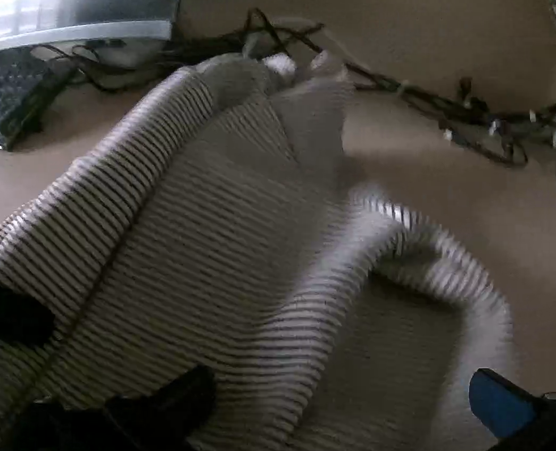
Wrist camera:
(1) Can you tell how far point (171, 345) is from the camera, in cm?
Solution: 14.1 centimeters
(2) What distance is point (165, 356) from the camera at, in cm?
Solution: 13.7 centimeters
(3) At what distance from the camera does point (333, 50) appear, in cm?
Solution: 44.3 centimeters
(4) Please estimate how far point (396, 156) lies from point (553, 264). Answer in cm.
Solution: 16.0 centimeters
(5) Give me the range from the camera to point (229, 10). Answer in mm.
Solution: 460 millimeters
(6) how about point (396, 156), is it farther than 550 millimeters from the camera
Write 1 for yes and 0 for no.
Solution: 0
